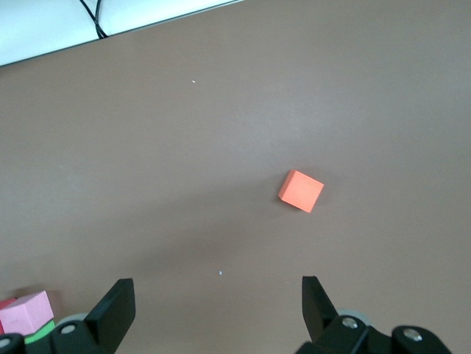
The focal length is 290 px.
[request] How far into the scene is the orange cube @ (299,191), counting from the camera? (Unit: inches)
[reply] Around 21.2 inches
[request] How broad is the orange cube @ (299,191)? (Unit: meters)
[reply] Around 0.068 meters
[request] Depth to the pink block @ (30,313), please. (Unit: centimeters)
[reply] Around 57.6 centimeters
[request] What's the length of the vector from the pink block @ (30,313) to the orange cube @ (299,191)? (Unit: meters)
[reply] Around 0.596 meters
